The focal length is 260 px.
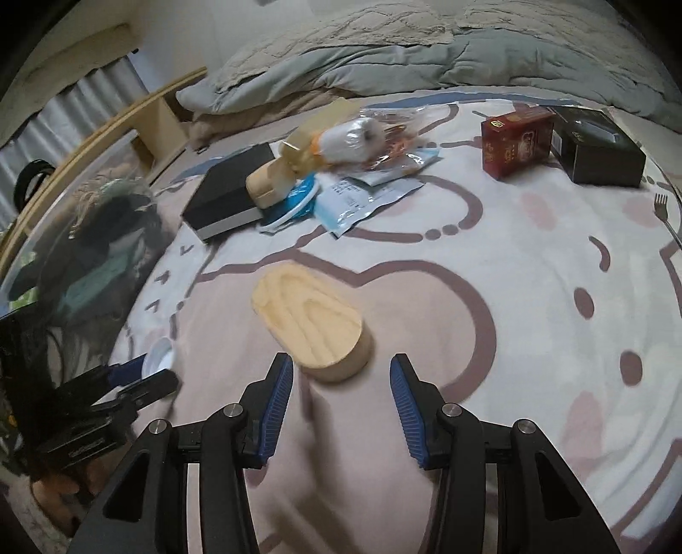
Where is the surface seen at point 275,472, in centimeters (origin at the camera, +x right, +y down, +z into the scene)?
(-3.6, 9.5, 11.3)

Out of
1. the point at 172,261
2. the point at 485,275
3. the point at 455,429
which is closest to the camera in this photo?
the point at 455,429

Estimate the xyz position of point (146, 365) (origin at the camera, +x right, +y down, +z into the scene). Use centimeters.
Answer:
(-17.4, 6.4, 17.8)

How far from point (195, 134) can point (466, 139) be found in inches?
31.77

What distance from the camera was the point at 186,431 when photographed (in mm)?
67

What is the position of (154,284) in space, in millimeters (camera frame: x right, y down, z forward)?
(-258, -11, 292)

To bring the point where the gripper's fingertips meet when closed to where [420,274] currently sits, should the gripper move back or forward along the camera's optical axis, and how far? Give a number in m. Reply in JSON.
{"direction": "forward", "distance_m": 0.032}

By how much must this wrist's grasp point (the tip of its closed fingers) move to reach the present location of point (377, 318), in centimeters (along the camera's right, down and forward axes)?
(1.9, -2.2, 2.4)

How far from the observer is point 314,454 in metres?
0.115

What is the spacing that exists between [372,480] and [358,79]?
2.229 ft

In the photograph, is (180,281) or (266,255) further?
(180,281)

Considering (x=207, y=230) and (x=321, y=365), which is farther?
(x=207, y=230)

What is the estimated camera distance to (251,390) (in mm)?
88

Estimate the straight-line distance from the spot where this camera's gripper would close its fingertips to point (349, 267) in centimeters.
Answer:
7.7

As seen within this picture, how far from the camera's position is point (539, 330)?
11.2 cm

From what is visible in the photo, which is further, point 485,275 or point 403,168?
point 403,168

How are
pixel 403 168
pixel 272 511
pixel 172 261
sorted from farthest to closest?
pixel 172 261 → pixel 403 168 → pixel 272 511

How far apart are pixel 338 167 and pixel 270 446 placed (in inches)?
10.21

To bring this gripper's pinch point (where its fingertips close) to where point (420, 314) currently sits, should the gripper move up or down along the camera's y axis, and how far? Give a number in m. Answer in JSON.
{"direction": "up", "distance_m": 0.024}

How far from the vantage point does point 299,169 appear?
0.278 metres

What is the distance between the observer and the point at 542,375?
0.325ft

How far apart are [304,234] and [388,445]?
0.178 m

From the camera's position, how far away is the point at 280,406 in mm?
90

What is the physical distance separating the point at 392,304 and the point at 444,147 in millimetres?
194

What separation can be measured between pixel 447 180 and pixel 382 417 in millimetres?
197

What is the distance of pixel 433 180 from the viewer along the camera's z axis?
0.695 feet

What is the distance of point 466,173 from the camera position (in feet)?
0.670
